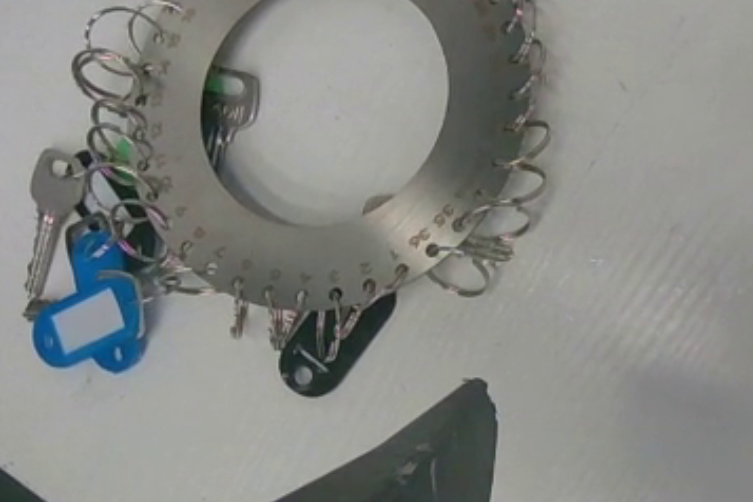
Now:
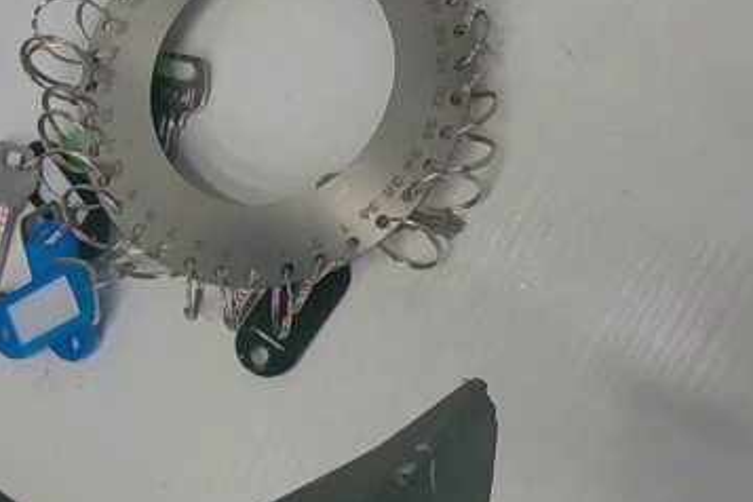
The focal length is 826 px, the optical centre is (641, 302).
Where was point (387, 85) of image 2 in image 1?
[438, 110]
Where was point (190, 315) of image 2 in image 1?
[236, 333]
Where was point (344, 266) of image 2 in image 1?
[392, 292]
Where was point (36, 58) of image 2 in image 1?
[88, 69]
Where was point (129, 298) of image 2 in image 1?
[174, 313]
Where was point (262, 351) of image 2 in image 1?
[306, 371]
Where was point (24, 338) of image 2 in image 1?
[67, 347]
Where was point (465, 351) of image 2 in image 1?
[510, 376]
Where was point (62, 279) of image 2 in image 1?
[107, 291]
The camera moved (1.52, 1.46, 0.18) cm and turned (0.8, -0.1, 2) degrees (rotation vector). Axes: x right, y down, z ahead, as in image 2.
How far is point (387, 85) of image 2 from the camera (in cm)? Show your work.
Match in image 1: (438, 110)
Lens distortion: small
Corrected for the turn = (438, 110) rotated by (-0.8, 0.1, -2) degrees = (434, 129)
Parallax in x = 434 − 387 = 47 px
Pixels from centre = 434 − 641 = -207 px
Depth = (focal length × move right − pixels from centre × move ahead) ÷ parallax = (826 × 1.52 − (-207) × 0.18) ÷ 47 = (1255.52 − (-37.26)) ÷ 47 = 1292.78 ÷ 47 = 27.5 cm
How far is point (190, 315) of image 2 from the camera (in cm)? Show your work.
Match in image 1: (236, 333)
Lens distortion: small
Corrected for the turn = (236, 333) rotated by (-0.8, 0.1, -2) degrees = (239, 359)
Parallax in x = 239 − 190 = 49 px
Pixels from centre = 239 − 641 = -402 px
Depth = (focal length × move right − pixels from centre × move ahead) ÷ parallax = (826 × 1.52 − (-402) × 0.18) ÷ 49 = (1255.52 − (-72.36)) ÷ 49 = 1327.88 ÷ 49 = 27.1 cm
